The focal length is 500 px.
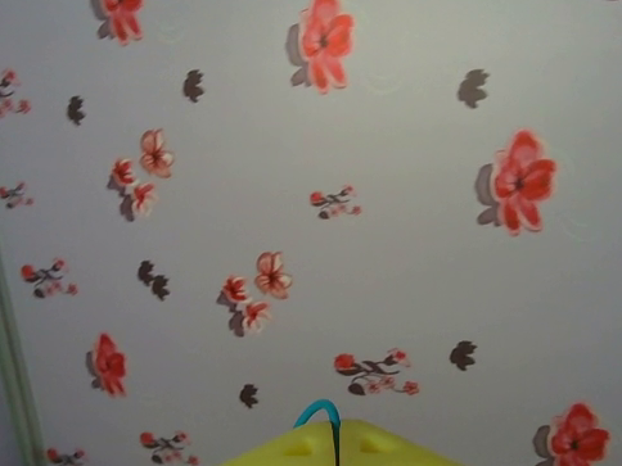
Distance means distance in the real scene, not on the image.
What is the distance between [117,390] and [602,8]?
2.884 feet

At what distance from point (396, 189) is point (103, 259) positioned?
48.4 cm

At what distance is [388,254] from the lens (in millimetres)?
642

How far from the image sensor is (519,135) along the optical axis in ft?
1.83

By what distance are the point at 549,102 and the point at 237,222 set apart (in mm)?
421

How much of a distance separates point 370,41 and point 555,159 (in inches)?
9.89

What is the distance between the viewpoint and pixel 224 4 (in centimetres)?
64.4

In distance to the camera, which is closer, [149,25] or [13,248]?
[149,25]

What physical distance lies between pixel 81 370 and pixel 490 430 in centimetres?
68.2

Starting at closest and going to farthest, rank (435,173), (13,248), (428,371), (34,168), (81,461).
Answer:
(435,173) → (428,371) → (34,168) → (13,248) → (81,461)

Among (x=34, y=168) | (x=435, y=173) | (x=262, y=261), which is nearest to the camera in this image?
(x=435, y=173)

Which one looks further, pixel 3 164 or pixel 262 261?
pixel 3 164

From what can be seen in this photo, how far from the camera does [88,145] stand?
2.503ft

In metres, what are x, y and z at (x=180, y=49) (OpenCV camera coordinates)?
(-0.173, -0.244, 0.678)

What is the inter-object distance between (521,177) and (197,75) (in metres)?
0.43

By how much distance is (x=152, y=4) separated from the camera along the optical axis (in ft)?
2.22

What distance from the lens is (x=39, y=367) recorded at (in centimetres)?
91.2

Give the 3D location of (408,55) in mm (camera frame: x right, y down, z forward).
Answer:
(112, -205, 581)

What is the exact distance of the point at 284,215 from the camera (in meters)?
0.68

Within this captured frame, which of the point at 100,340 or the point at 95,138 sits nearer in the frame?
the point at 95,138

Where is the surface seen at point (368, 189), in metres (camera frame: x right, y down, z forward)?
(0.072, -0.055, 0.632)

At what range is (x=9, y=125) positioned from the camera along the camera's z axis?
0.80 meters

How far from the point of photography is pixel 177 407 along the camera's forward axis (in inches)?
32.33
